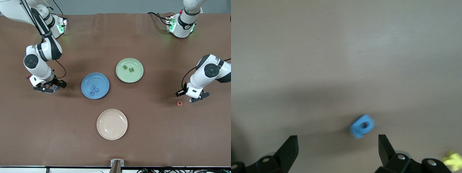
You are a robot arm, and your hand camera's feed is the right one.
<question>Tell me whether the yellow letter at (x=453, y=158) is left or right of the end effector.</question>
<answer>right</answer>
<question>Under 0.02 m from my fingertips to the loose blue letter at (x=362, y=126)?</question>
<answer>No</answer>
<question>Find the gripper-frame vertical offset from the pointing axis to the yellow letter at (x=453, y=158). (in m)</question>
<answer>down 0.055</answer>
<question>How deep is the yellow letter at (x=453, y=158) relative to the fingertips, in the gripper's pointing direction? (in m) Digits only.</question>
<answer>0.039</answer>
